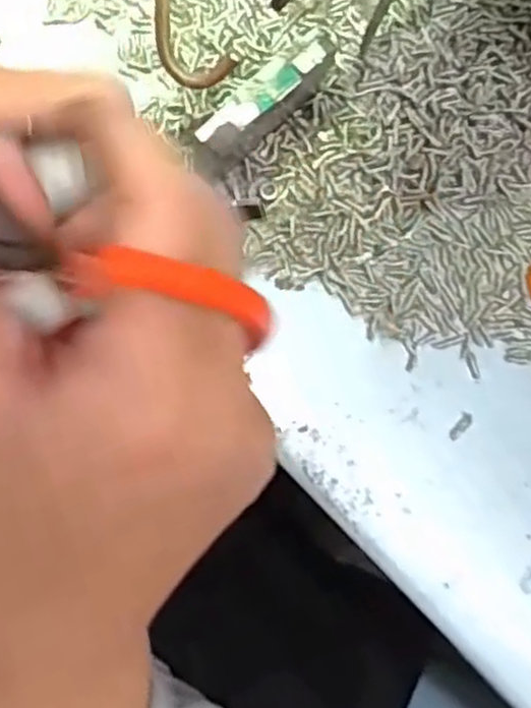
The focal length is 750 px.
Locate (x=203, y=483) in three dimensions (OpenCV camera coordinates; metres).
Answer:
(-0.012, 0.023, 0.147)

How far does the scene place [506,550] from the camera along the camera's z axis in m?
0.26

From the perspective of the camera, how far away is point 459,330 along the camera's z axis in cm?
25.7

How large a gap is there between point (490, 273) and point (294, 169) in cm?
7.2

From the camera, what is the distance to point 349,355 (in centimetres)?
25.3

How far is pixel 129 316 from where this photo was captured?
13.2 cm

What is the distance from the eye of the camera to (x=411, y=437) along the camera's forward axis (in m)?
0.25

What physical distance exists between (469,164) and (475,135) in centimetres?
1.0

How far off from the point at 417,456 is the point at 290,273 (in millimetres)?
68

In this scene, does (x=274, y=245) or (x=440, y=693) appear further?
(x=440, y=693)

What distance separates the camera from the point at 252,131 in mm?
244

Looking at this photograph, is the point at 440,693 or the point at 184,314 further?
the point at 440,693

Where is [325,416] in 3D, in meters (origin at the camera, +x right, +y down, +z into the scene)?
(0.018, 0.018, 0.251)

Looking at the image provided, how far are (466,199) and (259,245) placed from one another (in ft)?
0.23

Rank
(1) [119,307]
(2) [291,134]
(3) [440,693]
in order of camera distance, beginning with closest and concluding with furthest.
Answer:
1. (1) [119,307]
2. (2) [291,134]
3. (3) [440,693]

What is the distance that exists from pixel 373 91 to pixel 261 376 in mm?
103

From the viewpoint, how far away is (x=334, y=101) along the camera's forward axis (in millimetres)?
246

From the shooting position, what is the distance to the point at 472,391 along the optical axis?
0.26m

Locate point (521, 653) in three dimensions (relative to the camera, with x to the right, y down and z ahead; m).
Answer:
(0.072, 0.083, 0.254)

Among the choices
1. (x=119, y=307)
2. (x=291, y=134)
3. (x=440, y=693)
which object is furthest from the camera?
(x=440, y=693)

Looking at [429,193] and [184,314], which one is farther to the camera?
[429,193]

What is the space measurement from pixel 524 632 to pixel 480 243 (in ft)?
0.38

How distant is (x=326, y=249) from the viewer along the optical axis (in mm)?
250
